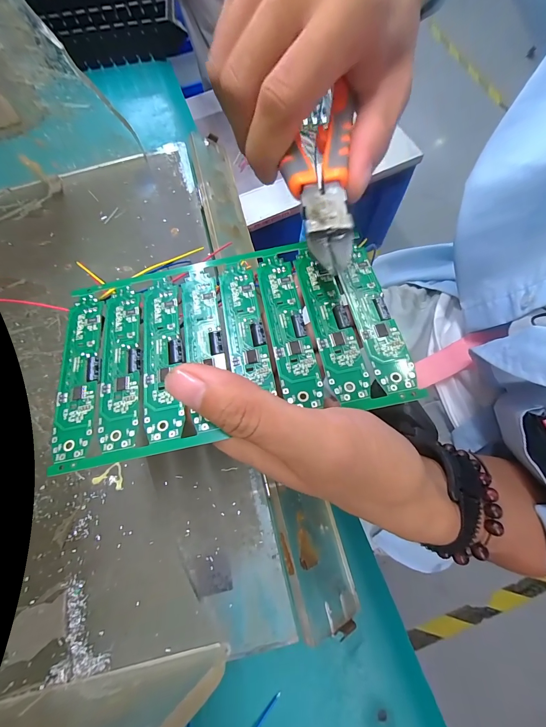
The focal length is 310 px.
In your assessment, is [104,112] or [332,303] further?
[104,112]

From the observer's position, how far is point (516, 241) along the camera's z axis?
0.794ft

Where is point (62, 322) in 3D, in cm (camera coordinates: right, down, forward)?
(-16.8, -3.3, 24.4)

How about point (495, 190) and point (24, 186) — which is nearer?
point (495, 190)

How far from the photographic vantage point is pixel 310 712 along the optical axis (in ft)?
0.55

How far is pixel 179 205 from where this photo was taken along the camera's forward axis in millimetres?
271

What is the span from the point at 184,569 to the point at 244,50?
0.846ft

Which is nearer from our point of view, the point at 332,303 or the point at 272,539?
the point at 332,303

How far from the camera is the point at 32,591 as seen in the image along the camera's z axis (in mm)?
185

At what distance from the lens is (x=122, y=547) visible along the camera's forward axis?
0.19 meters

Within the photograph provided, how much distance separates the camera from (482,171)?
0.23m

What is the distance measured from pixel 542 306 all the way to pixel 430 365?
0.13 m

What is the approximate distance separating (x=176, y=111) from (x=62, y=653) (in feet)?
1.52

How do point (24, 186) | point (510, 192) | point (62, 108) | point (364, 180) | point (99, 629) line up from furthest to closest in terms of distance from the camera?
1. point (24, 186)
2. point (62, 108)
3. point (510, 192)
4. point (99, 629)
5. point (364, 180)

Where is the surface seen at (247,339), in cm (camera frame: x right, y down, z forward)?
(-1.2, -1.2, 14.7)

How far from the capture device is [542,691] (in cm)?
82.4

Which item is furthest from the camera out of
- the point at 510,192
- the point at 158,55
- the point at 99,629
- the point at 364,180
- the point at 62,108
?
the point at 158,55

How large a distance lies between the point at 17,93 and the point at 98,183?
0.236ft

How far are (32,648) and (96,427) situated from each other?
15.2 cm

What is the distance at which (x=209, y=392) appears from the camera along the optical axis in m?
0.11

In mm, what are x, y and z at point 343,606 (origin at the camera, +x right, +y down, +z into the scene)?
(40, 136, 172)

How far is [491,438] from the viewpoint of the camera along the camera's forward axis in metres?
0.32

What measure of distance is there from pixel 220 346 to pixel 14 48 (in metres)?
0.27
